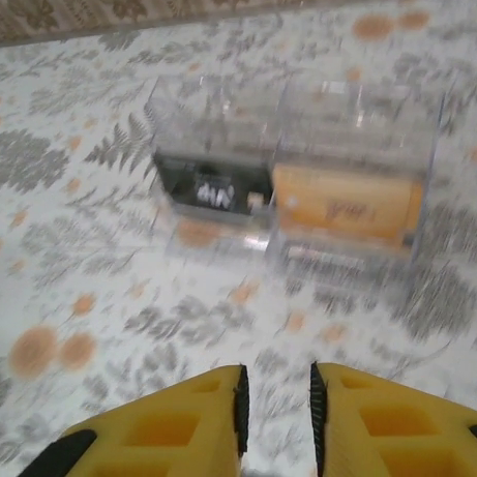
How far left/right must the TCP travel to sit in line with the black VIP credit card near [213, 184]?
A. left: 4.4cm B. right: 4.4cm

A.

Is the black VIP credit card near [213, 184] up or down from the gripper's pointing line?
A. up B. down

B.

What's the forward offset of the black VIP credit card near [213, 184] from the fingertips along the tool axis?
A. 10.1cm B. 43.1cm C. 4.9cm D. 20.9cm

D.

